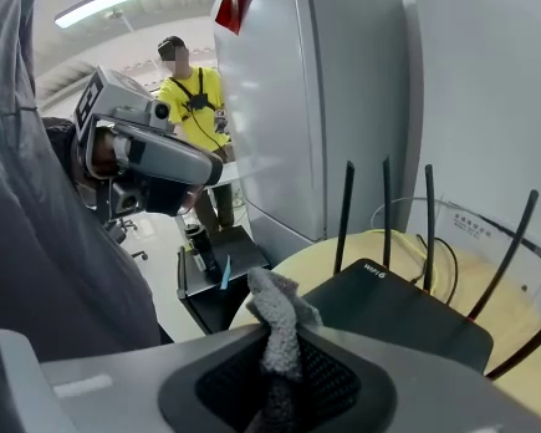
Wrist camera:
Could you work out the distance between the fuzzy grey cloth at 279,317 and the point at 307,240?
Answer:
45.3 cm
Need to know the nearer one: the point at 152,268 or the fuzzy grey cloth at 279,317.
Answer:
The fuzzy grey cloth at 279,317
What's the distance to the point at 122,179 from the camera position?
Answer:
17.1 cm
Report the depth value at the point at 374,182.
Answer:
59.0 cm
